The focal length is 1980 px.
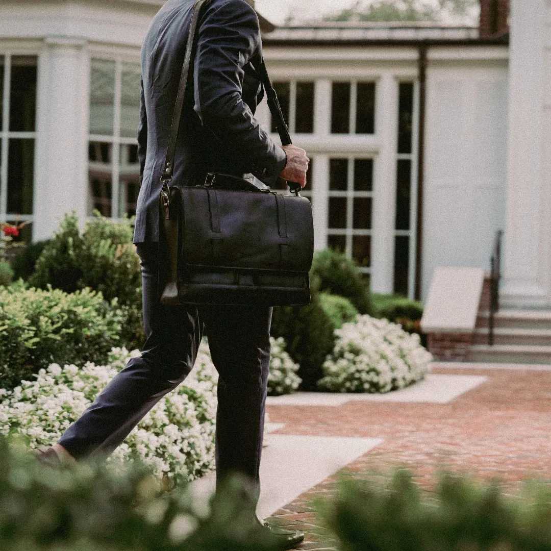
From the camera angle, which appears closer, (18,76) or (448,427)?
(448,427)

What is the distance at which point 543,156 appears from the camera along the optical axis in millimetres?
29016

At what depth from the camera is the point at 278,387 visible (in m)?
16.2

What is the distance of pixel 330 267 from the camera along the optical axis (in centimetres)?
2200

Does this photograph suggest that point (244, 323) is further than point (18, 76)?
No

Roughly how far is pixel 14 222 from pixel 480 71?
9173 mm

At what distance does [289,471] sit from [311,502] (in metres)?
6.45

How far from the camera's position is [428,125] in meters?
31.2

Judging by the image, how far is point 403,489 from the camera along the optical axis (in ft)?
8.67

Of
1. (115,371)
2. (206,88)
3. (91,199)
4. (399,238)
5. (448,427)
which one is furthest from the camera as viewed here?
(399,238)

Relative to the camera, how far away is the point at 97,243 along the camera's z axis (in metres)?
13.9

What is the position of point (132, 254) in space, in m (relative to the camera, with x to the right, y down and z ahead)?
(-0.99, -0.15, 13.70)

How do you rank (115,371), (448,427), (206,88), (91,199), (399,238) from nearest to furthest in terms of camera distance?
1. (206,88)
2. (115,371)
3. (448,427)
4. (91,199)
5. (399,238)

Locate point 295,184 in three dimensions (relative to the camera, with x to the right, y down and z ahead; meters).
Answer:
(0.07, -0.31, 6.76)

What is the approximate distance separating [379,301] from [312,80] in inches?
190

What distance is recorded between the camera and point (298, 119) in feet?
105

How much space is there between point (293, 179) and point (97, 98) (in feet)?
60.3

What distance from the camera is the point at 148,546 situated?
2535 mm

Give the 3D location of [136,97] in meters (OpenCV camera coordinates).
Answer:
(-1.76, -2.26, 25.05)

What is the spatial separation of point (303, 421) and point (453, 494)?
34.7ft

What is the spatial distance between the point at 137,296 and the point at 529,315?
46.7 feet

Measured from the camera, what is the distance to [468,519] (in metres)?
2.48
